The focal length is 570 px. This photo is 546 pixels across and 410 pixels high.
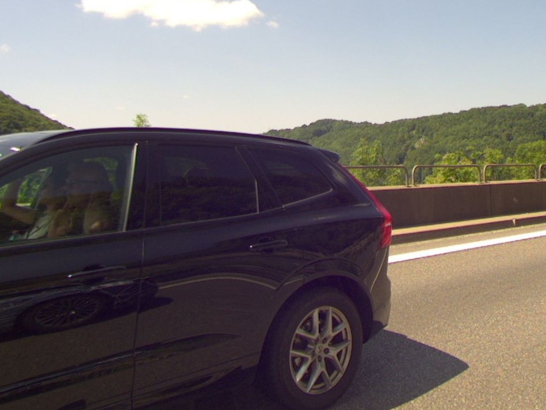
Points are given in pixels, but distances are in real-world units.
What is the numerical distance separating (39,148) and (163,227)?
1527mm

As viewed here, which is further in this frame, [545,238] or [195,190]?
[545,238]

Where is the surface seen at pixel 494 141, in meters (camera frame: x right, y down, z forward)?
(12.24, -3.35, 30.65)

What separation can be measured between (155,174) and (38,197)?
812 mm

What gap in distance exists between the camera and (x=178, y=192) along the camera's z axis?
3.06 metres

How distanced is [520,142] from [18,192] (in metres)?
34.6

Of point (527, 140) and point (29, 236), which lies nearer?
point (29, 236)

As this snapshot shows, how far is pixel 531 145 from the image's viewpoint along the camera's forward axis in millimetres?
33031

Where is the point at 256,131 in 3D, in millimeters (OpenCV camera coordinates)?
(-94, -434, 3450)

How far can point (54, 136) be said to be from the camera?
132 inches

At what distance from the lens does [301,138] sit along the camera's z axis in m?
3.68

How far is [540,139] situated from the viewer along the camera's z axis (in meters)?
33.0

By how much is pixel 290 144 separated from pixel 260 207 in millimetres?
506

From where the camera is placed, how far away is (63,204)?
4.02 m

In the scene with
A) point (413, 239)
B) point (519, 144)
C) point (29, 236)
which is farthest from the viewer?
point (519, 144)

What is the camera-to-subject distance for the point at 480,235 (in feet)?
33.8

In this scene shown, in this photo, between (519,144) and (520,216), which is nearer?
(520,216)

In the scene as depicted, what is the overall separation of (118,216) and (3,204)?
0.81 m

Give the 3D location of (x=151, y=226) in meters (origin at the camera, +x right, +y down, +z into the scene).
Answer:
(-0.95, 0.15, 4.58)

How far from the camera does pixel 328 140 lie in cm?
389

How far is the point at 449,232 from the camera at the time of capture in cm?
1034

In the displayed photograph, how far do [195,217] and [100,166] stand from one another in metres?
1.60

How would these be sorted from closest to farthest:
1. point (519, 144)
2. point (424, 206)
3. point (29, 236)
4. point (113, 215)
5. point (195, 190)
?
1. point (195, 190)
2. point (113, 215)
3. point (29, 236)
4. point (424, 206)
5. point (519, 144)
